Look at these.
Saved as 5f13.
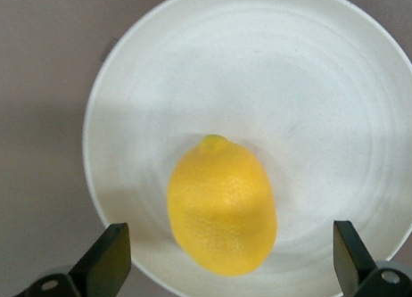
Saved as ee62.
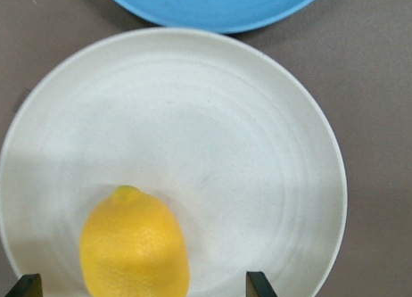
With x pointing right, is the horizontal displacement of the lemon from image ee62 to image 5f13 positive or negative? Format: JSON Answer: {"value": "positive"}
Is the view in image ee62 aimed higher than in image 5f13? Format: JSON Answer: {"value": "yes"}
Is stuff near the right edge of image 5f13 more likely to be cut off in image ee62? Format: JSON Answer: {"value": "no"}
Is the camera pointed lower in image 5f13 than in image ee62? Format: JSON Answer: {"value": "yes"}
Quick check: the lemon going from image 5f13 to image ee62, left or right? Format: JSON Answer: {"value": "left"}
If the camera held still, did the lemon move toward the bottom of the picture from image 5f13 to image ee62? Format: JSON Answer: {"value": "yes"}
